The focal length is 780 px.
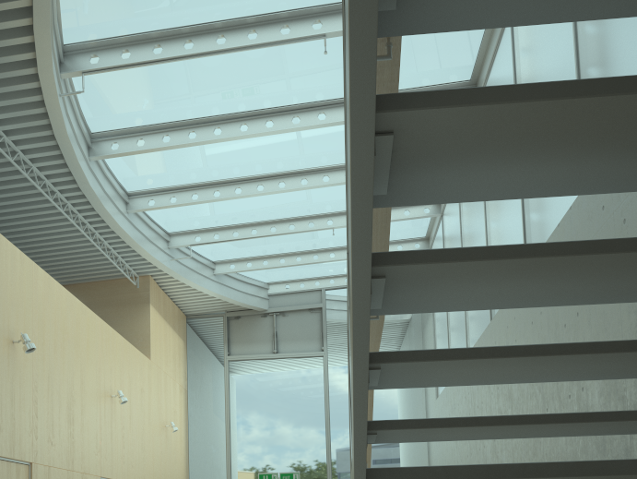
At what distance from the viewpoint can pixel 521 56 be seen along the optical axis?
7.48m

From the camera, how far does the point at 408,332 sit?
15.6 metres

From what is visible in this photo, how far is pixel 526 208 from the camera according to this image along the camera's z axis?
23.4 feet

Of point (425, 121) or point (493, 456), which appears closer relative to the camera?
point (425, 121)

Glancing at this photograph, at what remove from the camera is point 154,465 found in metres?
12.1

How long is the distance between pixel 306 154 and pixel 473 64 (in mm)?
2468

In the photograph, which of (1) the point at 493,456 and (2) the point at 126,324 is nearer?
(1) the point at 493,456

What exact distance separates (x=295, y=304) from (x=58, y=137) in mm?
8216

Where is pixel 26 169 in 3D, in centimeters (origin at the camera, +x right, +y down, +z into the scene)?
(-328, -76, 913)

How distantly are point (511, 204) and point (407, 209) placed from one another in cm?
507

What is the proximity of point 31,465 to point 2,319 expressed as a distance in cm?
147

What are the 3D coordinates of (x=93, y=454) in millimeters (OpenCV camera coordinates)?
(-2767, 2567, 9218)

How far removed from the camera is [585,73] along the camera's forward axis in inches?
220

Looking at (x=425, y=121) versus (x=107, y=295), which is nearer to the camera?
(x=425, y=121)

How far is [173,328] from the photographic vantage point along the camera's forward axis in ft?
47.9

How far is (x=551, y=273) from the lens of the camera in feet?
7.34

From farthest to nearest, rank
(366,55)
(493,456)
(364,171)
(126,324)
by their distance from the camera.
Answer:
1. (126,324)
2. (493,456)
3. (364,171)
4. (366,55)

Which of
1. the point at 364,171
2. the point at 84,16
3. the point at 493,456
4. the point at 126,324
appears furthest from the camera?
the point at 126,324

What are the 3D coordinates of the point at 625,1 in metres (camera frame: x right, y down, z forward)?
(0.59, -0.43, 1.71)

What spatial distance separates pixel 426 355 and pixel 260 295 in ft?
43.8

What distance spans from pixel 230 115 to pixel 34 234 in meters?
3.47

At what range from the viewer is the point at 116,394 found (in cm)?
1048

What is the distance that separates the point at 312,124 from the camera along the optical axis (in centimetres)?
956
